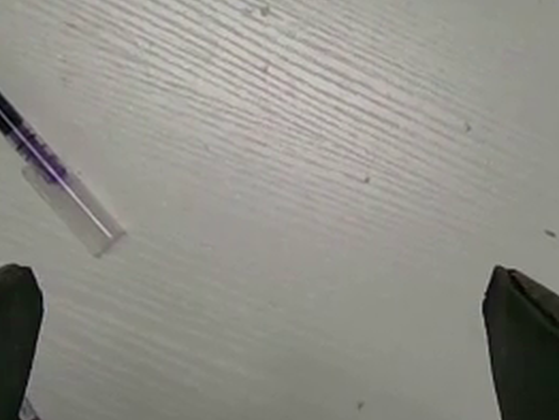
**What distance is point column 186, row 205 from the camera at?
(A) 321 millimeters
(B) 160 millimeters**
(A)

**Compute the depth of point column 333, row 20 in camera coordinates.
(A) 99 millimeters
(B) 179 millimeters
(C) 588 millimeters
(D) 325 millimeters**
(D)

**How far from the camera would you say point column 139, row 22 is?
(A) 1250 millimeters
(B) 2455 millimeters
(C) 636 millimeters
(D) 324 millimeters**
(D)

**Distance of point column 30, row 239 from the lens?
(A) 647 millimeters
(B) 320 millimeters**
(B)

**Roughly how far is point column 272, row 329 from point column 333, row 20 in the actual scene?
(A) 122 millimeters
(B) 177 millimeters**
(A)

**Depth to point column 425, row 269, please.
(A) 225 millimeters
(B) 656 millimeters
(C) 459 millimeters
(D) 321 millimeters**
(D)

